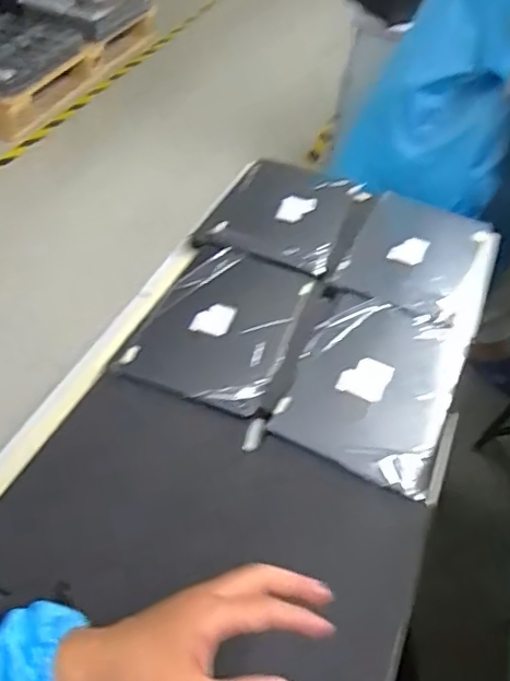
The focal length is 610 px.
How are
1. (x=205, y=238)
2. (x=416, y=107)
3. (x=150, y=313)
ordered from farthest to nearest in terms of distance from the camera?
(x=416, y=107), (x=205, y=238), (x=150, y=313)

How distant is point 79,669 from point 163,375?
355 mm

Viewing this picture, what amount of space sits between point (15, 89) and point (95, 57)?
409mm

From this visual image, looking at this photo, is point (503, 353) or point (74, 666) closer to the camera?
point (74, 666)

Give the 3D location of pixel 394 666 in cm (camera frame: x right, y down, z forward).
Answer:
(12.0, 28.1, 54.0)

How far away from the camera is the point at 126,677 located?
1.205 ft

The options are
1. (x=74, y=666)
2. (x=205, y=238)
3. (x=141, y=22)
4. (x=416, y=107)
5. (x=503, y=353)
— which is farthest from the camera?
(x=141, y=22)

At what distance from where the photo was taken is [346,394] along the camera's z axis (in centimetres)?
70.2

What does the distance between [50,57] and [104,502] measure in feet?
6.19

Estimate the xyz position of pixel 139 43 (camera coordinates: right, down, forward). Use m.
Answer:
(-0.478, -1.226, 2.477)

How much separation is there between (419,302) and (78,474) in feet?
1.59

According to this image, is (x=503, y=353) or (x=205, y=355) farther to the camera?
(x=503, y=353)

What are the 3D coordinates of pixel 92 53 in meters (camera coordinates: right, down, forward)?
(-0.611, -1.078, 2.247)

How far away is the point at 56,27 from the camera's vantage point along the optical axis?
2.08 m

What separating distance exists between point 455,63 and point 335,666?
3.229ft

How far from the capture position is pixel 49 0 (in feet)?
6.95

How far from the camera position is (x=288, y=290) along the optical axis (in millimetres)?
808

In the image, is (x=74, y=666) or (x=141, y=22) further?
(x=141, y=22)

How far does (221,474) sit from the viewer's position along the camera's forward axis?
0.64 metres

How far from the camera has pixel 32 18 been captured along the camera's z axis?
6.775ft

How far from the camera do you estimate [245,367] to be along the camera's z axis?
2.319 feet

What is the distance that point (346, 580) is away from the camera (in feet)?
1.90

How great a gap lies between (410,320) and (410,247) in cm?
14.2
